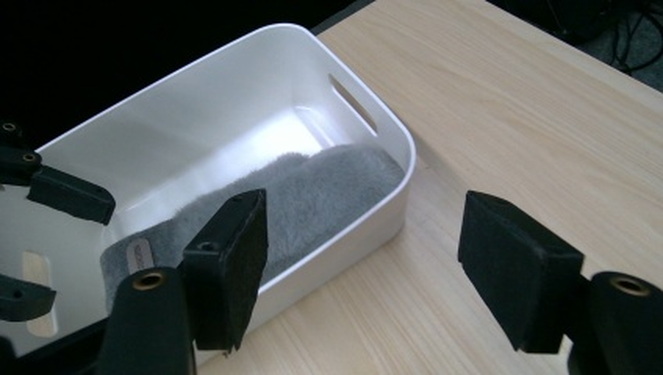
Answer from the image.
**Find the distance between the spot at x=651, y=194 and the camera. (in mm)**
259 millimeters

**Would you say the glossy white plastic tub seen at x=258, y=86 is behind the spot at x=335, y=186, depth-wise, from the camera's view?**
Yes

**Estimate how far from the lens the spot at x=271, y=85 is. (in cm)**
33.0 centimeters

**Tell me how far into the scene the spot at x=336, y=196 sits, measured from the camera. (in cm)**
23.9 centimeters

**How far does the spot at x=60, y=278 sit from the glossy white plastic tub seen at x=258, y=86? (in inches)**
9.1 inches

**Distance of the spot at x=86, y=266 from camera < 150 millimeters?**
No

